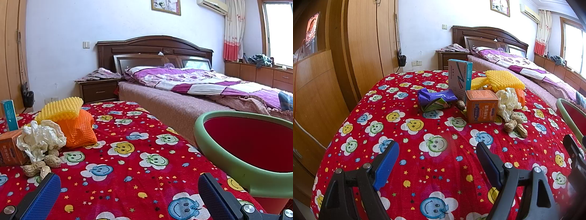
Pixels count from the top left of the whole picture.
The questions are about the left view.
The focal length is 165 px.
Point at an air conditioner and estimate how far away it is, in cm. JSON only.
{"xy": [212, 4], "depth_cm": 212.6}
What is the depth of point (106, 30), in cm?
187.0
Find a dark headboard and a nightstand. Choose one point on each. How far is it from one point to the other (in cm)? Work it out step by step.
Dark headboard: pixel (153, 51), depth ≈ 218.1 cm
Nightstand: pixel (97, 89), depth ≈ 174.7 cm
Gap across the image ≈ 96.9 cm
Depth gap = 218.1 − 174.7 = 43.4 cm
Total distance = √(gap across the image² + depth gap²) = √(96.9² + 43.4²) = 106.2 cm
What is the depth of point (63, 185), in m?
0.169
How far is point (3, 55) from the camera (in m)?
0.844
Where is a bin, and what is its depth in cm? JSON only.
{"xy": [257, 152], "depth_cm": 30.6}
